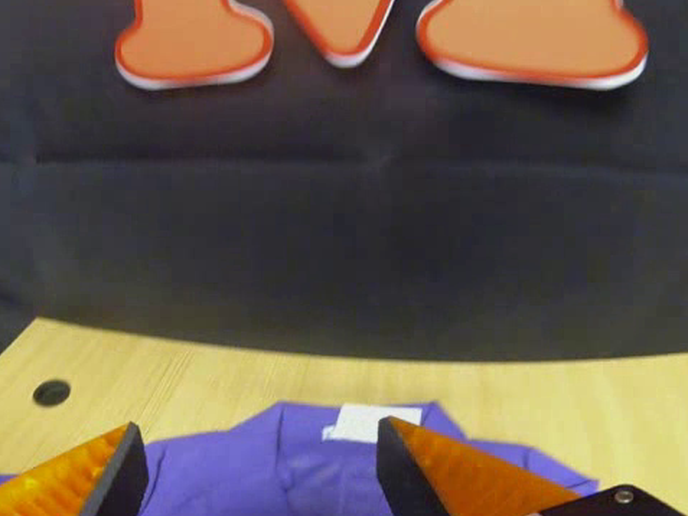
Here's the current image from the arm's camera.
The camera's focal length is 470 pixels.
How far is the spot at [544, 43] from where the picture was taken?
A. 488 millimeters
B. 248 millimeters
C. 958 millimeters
B

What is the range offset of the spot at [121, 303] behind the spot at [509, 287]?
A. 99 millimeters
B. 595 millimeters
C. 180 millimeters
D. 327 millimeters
A

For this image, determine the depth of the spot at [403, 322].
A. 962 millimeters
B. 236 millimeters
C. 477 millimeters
C

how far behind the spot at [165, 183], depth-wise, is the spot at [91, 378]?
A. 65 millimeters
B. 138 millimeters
B

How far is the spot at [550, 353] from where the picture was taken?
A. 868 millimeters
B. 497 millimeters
B

